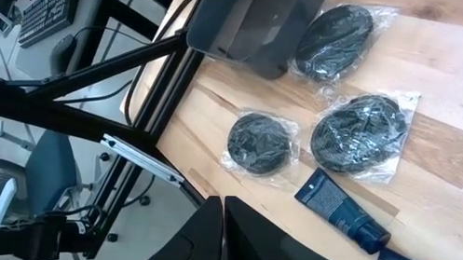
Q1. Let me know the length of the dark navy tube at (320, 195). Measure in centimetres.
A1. around 10.5 centimetres

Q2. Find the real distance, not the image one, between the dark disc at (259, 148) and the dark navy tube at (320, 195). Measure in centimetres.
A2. around 10.6 centimetres

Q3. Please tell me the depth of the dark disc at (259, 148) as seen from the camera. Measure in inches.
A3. around 16.2 inches

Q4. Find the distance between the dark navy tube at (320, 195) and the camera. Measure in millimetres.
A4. around 338 millimetres

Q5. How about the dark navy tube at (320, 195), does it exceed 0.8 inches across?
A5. yes

